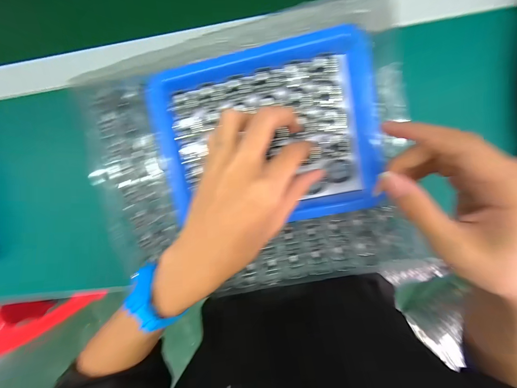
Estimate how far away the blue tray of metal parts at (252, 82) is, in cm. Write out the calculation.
Opposite edges: (164, 163), (377, 109)
Real span ≈ 23.6 cm
Span in the image = sqrt((377 - 164)^2 + (163 - 109)^2) = 220 px
Focal length ≈ 220 px
Distance = focal length * real span / span in the image = 220 * 23.6 / 220 = 23.6 cm
